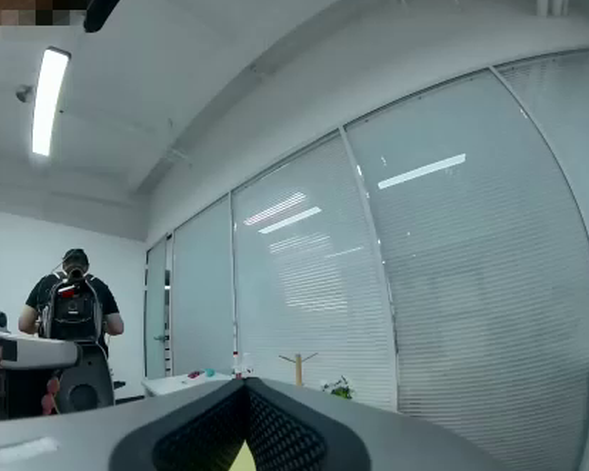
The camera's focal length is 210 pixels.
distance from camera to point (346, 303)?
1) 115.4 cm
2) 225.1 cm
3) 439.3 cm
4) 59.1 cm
1) 115.4 cm
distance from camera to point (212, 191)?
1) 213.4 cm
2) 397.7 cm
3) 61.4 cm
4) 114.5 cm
1) 213.4 cm
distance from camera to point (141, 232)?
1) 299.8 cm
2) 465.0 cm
1) 299.8 cm
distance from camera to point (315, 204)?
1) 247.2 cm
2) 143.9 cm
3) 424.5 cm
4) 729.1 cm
2) 143.9 cm
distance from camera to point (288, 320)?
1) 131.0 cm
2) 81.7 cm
1) 131.0 cm
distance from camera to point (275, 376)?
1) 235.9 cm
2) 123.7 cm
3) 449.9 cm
2) 123.7 cm
